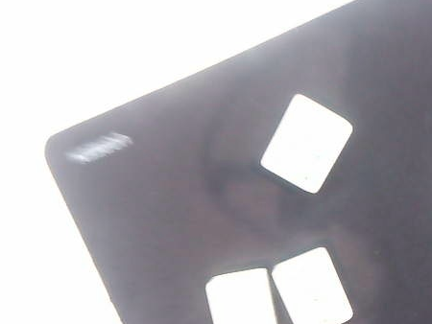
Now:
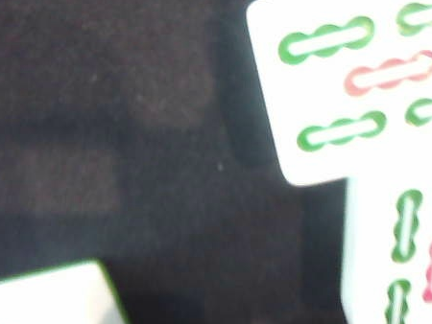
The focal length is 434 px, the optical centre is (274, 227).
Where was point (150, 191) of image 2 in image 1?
[407, 222]
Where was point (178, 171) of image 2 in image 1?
[420, 214]
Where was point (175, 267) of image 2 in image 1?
[410, 256]
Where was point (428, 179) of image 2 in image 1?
out of view
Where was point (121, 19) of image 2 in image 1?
[411, 160]
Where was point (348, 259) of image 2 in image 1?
out of view
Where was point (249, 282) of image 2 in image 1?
out of view
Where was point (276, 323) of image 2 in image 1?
out of view
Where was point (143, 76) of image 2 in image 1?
[415, 179]
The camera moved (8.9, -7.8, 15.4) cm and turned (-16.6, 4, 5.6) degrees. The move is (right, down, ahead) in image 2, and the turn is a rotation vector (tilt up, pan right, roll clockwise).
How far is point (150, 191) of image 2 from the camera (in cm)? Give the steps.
Same point in image 1: (407, 222)
Lens distortion: small
Without the rotation = (407, 222) rotated by (16.6, -4, -5.6) degrees = (373, 81)
Shift in x = 373 − 150 = 223 px
Pixels from centre = 373 − 274 = 99 px
Depth = (focal length × move right − pixels from centre × move ahead) ÷ shift = (434 × 8.9 − 99 × 15.4) ÷ 223 = (3862.6 − 1524.6) ÷ 223 = 2338 ÷ 223 = 10.5 cm
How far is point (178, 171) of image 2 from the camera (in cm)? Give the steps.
Same point in image 1: (420, 214)
Lens distortion: small
Without the rotation = (420, 214) rotated by (16.6, -4, -5.6) degrees = (386, 72)
Shift in x = 386 − 178 = 208 px
Pixels from centre = 386 − 274 = 112 px
Depth = (focal length × move right − pixels from centre × move ahead) ÷ shift = (434 × 8.9 − 112 × 15.4) ÷ 208 = (3862.6 − 1724.8) ÷ 208 = 2137.8 ÷ 208 = 10.3 cm
